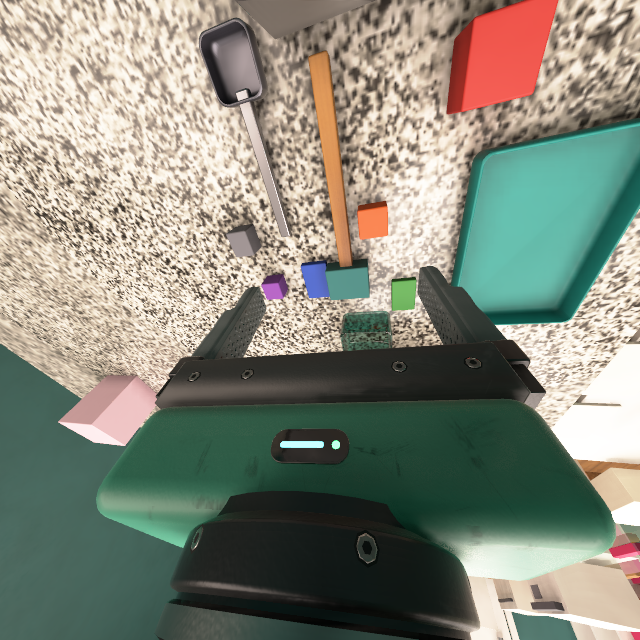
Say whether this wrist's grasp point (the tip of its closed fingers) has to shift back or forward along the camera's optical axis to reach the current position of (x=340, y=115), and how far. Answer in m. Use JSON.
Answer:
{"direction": "forward", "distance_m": 0.075}

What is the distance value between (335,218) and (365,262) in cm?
7.3

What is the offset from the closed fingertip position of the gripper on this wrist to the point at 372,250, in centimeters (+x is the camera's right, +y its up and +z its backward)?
(6.3, 7.7, -16.0)

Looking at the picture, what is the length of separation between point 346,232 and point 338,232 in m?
0.010

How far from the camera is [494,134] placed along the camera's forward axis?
22.8cm

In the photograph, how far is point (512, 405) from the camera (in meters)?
0.054

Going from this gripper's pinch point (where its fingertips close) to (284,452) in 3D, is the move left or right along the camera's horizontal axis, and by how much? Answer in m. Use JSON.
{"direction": "left", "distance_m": 0.020}

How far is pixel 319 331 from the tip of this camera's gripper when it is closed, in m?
0.281

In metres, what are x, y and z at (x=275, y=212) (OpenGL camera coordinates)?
(-0.059, 0.142, -0.300)

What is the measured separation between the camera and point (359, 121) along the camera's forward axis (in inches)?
9.38

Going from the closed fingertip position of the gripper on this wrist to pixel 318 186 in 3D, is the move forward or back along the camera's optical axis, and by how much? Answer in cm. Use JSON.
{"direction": "forward", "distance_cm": 12.0}

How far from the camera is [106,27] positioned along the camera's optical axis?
0.736 feet

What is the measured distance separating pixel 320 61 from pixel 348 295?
0.794 ft

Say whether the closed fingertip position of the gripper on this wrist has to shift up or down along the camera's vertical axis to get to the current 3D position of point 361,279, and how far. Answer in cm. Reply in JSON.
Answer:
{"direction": "up", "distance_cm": 3.5}

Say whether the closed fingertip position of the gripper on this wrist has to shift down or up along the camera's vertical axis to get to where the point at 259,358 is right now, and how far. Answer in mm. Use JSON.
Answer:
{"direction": "down", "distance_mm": 36}

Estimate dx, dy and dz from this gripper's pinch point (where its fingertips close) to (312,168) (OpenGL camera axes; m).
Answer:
(-0.021, 0.159, -0.109)

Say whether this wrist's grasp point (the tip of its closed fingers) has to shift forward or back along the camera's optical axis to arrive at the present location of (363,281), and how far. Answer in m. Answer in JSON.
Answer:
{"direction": "forward", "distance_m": 0.159}

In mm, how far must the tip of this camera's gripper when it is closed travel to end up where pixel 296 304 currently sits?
250

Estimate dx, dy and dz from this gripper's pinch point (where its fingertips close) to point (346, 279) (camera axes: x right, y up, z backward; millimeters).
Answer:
(26, 36, -162)

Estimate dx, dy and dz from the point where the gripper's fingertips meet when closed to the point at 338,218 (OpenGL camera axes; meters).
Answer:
(0.011, 0.105, -0.121)
